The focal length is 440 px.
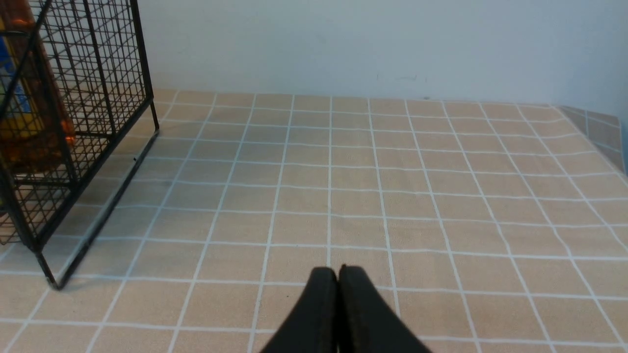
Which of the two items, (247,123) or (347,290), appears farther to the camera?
(247,123)

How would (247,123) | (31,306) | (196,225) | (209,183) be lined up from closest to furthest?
(31,306), (196,225), (209,183), (247,123)

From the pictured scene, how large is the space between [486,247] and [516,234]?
3.5cm

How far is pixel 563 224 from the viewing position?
1.294ft

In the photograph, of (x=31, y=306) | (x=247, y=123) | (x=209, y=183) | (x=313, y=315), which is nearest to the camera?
(x=313, y=315)

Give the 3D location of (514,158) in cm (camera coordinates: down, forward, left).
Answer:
(-2.8, 48.2, -20.7)

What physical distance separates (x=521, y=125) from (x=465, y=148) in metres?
0.103

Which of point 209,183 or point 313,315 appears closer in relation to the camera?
point 313,315

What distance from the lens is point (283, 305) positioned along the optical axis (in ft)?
1.018

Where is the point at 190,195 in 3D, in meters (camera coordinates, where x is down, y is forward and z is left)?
(0.010, 0.409, 0.122)

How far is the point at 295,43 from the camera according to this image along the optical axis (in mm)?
557

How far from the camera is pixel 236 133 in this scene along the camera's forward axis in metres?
0.507

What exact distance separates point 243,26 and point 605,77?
46.9 cm

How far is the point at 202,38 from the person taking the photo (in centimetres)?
55.4

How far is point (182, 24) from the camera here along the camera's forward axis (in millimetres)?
544

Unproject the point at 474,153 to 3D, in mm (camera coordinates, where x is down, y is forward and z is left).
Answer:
(-34, 487, -165)

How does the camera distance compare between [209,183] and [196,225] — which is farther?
[209,183]

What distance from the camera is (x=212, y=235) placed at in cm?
36.6

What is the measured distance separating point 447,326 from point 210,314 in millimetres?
160

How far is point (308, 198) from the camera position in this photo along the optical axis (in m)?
0.413

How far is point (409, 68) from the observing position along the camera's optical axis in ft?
1.889

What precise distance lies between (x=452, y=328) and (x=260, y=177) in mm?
226

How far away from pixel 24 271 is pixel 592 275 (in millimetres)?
427
